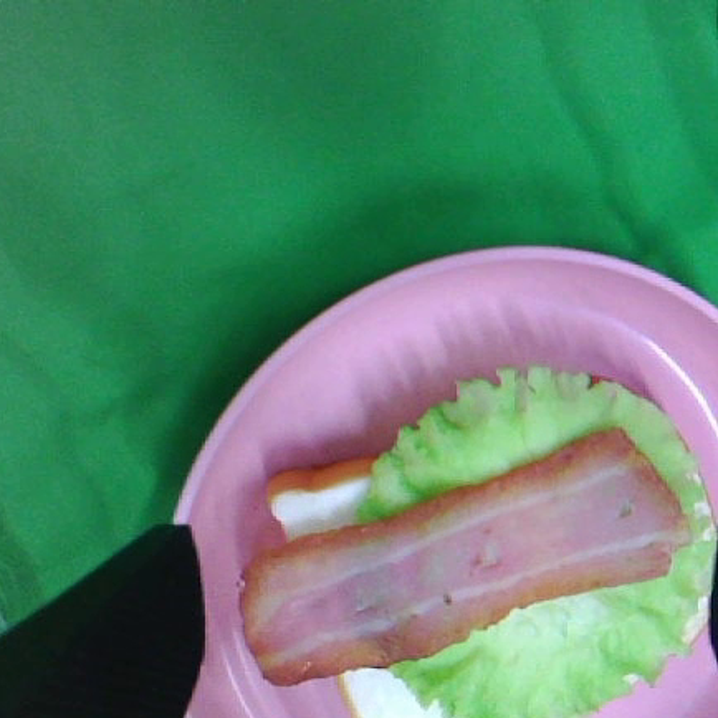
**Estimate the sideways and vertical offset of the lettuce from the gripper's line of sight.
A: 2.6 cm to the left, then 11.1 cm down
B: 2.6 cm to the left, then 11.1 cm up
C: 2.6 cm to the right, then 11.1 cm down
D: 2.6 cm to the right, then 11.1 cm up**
C: 2.6 cm to the right, then 11.1 cm down

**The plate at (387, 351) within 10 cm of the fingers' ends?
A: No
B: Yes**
A: No

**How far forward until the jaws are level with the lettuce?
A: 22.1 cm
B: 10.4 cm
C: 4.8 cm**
B: 10.4 cm

